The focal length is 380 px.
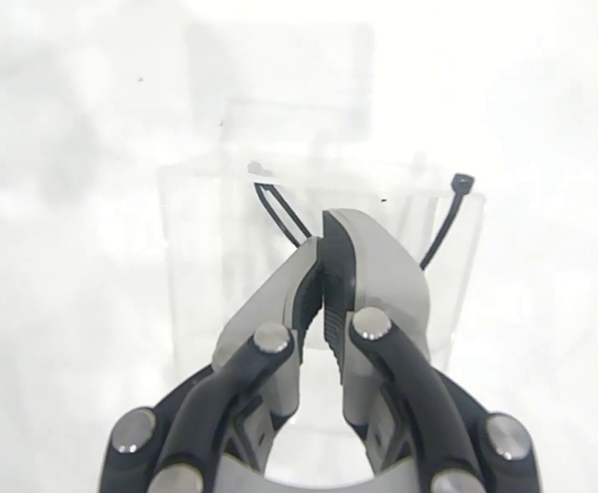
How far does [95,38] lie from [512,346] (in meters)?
0.207

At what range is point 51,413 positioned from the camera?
21.3cm

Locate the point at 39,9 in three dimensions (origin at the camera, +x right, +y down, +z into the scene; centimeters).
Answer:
(-9.2, -8.5, 13.7)

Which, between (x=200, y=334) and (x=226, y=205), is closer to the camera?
(x=226, y=205)

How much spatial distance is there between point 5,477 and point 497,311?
292 mm

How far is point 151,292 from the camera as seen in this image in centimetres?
17.6

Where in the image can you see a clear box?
(466,290)

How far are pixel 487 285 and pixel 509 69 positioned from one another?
3.22 inches

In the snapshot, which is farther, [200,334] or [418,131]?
[200,334]

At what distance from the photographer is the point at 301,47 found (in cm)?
12.8

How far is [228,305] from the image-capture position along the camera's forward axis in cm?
17.2

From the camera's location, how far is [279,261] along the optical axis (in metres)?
0.160

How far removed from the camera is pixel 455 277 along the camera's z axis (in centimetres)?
15.1

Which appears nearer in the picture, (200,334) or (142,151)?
(142,151)

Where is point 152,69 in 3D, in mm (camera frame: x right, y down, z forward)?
(-54, -66, 139)

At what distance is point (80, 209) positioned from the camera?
0.165 m

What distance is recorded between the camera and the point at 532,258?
0.470 feet

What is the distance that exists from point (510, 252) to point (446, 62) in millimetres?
77
